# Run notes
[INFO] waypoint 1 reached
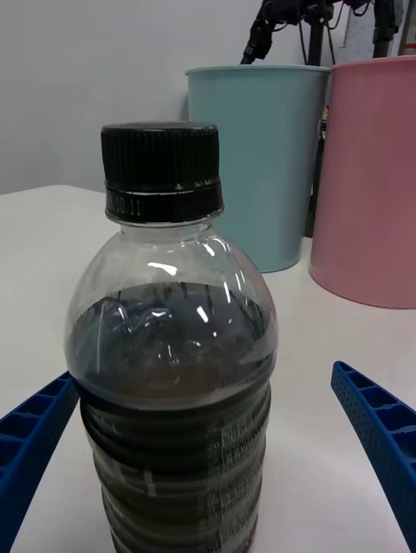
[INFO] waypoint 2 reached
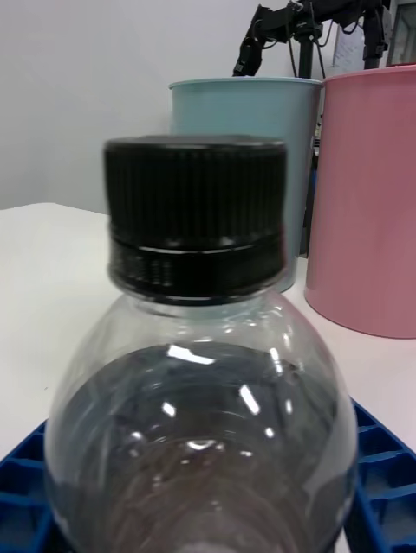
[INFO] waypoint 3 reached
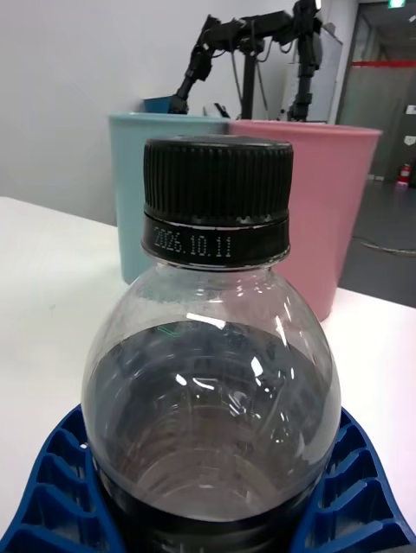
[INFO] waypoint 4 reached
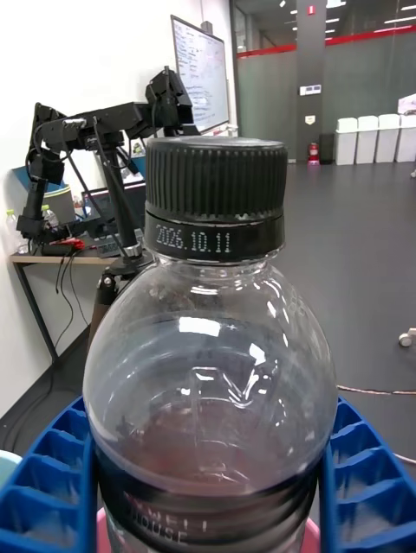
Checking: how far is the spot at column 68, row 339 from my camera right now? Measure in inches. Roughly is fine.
76 inches.
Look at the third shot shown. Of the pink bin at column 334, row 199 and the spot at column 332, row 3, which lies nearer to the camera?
The pink bin at column 334, row 199.
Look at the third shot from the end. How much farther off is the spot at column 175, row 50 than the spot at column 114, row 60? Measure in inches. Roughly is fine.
10 inches.
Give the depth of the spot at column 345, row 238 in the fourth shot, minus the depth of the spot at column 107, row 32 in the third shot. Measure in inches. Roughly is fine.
59 inches.
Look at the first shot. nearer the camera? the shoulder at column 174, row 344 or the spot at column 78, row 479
The shoulder at column 174, row 344.
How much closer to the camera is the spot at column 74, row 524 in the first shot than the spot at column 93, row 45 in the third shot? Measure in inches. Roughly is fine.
53 inches.
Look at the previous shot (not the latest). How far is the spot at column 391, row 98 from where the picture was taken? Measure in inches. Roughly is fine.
219 inches.
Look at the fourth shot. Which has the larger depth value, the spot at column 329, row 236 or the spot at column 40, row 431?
The spot at column 329, row 236.
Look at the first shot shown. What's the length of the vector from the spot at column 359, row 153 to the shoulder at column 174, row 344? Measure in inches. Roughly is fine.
12 inches.
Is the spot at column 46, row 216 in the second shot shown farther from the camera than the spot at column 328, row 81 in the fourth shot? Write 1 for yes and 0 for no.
0
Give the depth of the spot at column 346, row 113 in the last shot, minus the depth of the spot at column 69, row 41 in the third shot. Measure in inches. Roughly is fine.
166 inches.
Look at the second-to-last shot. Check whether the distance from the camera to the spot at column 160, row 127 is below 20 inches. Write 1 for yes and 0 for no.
1
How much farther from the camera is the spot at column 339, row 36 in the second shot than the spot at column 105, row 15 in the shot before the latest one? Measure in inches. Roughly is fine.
49 inches.
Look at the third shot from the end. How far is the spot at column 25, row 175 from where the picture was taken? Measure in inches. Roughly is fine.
49 inches.
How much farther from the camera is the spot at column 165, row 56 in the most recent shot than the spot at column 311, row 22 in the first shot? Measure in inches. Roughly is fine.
89 inches.
